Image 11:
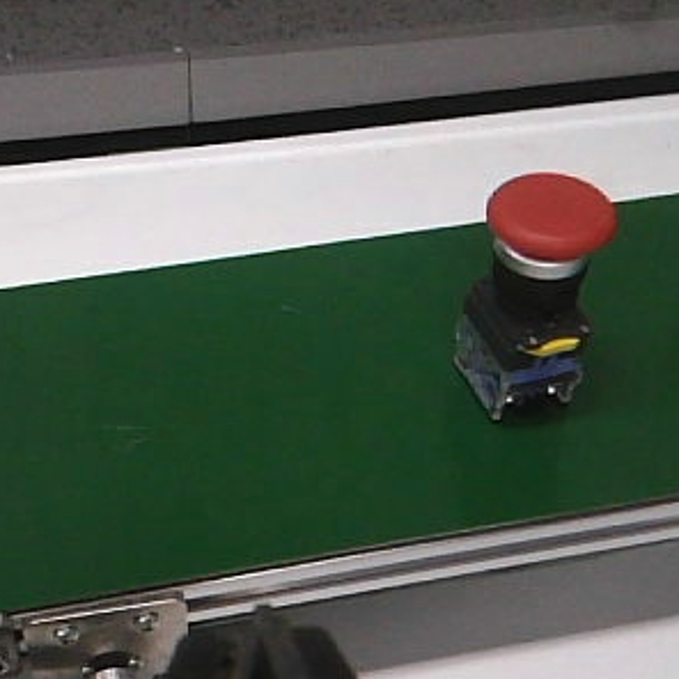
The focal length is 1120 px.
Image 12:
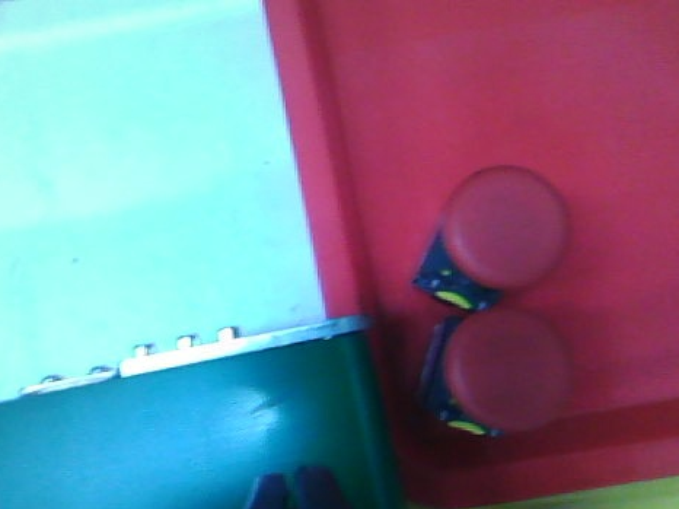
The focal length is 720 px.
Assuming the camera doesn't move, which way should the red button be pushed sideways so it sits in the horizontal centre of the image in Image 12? left
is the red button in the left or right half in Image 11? right
